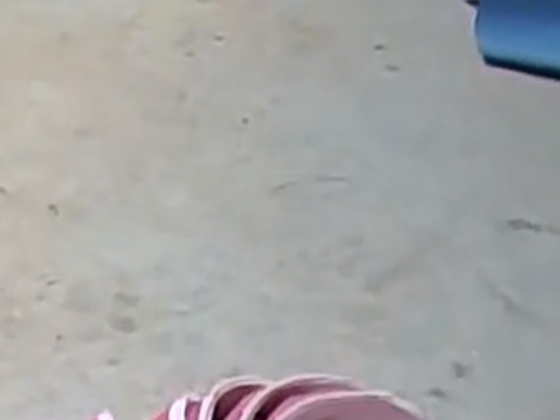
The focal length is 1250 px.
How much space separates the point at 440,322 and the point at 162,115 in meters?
0.647

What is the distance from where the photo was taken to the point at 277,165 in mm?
1683

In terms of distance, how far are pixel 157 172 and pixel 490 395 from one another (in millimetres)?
584

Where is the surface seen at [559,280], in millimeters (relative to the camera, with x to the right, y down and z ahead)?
(321, 82, 1434)

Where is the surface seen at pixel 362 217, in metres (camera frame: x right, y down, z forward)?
(0.102, 0.009, 1.536)

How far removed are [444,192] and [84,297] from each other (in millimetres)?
498

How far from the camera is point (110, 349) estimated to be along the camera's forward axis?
1.295 m

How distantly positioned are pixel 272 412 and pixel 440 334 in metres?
0.439

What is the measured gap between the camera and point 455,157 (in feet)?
5.606

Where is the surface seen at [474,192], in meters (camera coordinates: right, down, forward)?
(0.250, -0.023, 1.602)

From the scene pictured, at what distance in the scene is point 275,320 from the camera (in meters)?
1.332

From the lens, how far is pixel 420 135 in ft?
5.776

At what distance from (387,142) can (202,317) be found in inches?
20.36

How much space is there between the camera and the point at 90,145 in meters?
1.674

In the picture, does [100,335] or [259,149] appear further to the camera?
[259,149]

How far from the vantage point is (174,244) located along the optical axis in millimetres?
1457

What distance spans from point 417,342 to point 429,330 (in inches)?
0.92

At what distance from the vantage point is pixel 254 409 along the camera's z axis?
95.6cm

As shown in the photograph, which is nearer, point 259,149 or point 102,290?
point 102,290

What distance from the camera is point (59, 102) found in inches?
70.69
